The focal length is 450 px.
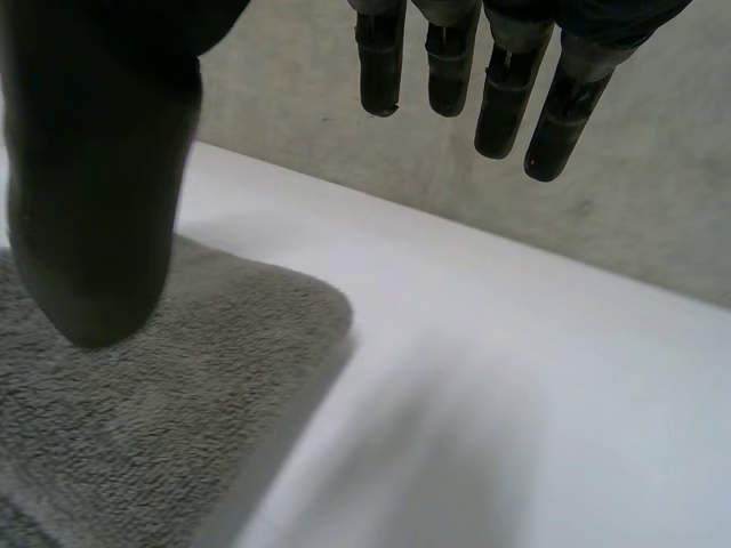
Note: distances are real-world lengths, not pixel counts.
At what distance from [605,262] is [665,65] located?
24.2 cm

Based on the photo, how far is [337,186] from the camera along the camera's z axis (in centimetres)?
75.8

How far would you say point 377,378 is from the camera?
0.357 metres

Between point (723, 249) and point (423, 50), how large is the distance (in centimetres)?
46.2

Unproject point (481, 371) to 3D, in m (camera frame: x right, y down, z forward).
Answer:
(0.102, 0.086, 0.381)

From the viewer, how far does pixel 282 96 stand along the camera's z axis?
30.59 inches

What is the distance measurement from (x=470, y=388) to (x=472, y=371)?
2.1 centimetres

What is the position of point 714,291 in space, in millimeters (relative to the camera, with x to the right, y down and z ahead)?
(436, 27, 551)

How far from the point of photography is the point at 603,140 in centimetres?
56.2

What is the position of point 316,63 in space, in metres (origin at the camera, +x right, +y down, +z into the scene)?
(-0.072, -0.335, 0.726)

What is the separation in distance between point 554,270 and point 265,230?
371mm

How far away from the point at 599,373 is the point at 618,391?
2.2 cm

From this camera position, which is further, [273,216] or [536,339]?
[273,216]

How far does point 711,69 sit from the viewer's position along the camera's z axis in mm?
492

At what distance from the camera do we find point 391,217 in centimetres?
66.2

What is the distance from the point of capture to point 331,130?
750 mm

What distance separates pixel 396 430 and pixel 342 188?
50.2 centimetres

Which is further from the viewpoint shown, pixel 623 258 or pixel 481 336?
pixel 623 258

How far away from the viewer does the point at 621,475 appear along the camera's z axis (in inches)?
12.18

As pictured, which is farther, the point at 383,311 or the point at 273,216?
the point at 273,216

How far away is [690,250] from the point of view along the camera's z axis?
550 millimetres
